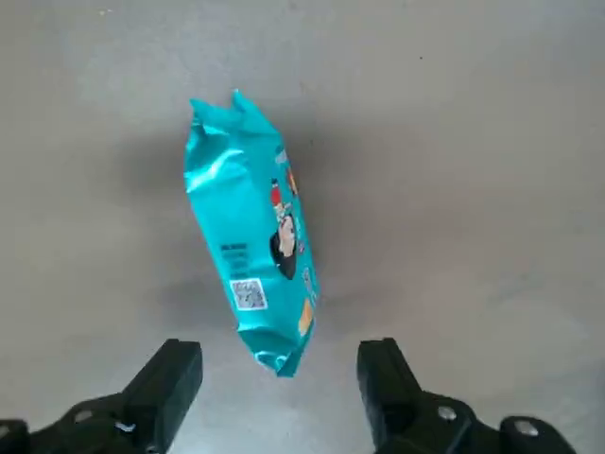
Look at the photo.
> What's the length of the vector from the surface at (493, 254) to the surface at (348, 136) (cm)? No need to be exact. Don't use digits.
twelve centimetres
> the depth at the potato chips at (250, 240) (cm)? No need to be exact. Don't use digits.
fifteen centimetres
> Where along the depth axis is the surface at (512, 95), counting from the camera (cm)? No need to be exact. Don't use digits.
twenty centimetres
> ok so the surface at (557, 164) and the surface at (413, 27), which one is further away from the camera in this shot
the surface at (557, 164)
